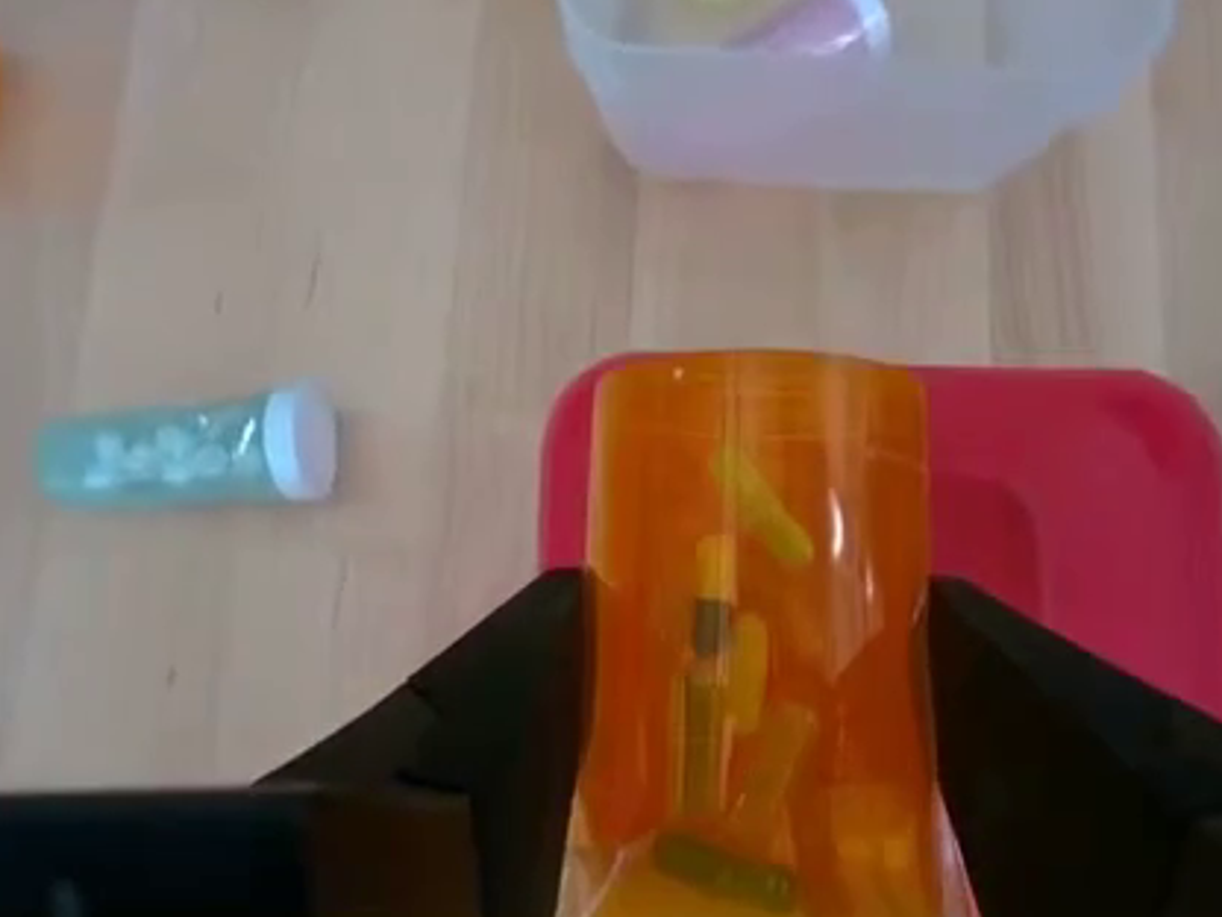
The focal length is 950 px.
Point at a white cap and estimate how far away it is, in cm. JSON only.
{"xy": [298, 418], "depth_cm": 21.5}
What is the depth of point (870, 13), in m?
0.258
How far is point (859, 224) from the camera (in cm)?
25.2
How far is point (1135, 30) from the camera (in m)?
0.196
